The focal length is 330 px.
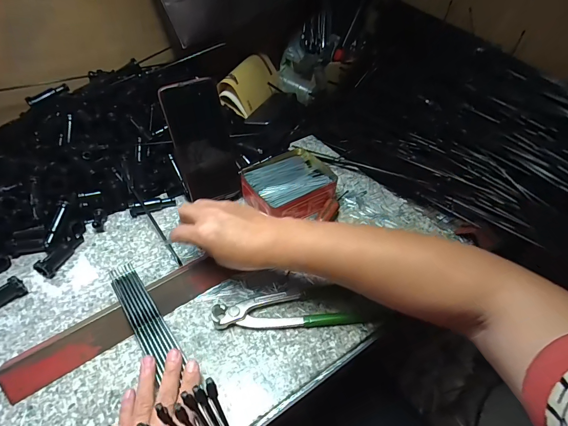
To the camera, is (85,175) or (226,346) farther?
(85,175)

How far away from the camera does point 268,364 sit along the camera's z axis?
1.152 ft

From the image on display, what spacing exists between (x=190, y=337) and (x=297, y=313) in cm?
12.5

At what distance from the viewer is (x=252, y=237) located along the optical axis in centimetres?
33.7

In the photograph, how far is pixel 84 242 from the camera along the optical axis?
457mm

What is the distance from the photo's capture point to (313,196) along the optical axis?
0.49m

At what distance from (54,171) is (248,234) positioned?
0.33 meters

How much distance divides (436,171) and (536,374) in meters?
0.36

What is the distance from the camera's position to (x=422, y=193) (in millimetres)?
540

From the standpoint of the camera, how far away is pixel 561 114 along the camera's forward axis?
21.66 inches

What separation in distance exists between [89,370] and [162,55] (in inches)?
21.76

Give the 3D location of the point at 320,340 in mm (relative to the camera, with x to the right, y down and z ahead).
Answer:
(41, 143, 372)

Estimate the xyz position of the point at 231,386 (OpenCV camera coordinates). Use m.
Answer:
(-0.054, 0.176, 0.334)

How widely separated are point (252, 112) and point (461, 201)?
383mm

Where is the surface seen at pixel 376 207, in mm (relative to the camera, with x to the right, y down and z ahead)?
(144, -9, 526)

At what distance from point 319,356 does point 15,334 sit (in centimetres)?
34.2

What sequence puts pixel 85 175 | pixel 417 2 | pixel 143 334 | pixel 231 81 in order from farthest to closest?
pixel 417 2, pixel 231 81, pixel 85 175, pixel 143 334

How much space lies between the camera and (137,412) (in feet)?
0.96

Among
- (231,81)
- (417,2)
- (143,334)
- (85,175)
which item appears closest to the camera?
(143,334)

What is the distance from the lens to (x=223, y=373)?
0.34 meters

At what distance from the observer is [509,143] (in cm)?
51.6

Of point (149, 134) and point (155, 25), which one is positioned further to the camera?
point (155, 25)

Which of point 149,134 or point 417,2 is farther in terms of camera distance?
point 417,2
